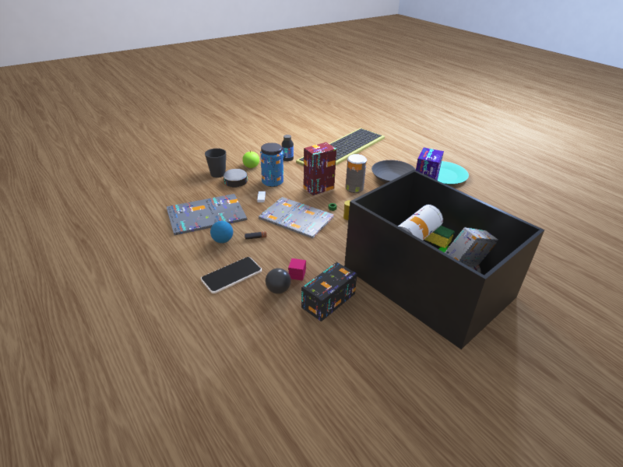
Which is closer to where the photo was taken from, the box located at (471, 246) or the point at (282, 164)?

The box located at (471, 246)

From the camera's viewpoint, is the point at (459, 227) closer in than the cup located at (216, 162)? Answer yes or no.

Yes

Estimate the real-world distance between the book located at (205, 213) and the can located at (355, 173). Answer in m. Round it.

0.5 m

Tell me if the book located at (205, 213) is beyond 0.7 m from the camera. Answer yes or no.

Yes

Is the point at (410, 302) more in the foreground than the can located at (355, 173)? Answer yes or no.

Yes

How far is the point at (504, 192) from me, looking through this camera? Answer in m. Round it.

1.6 m

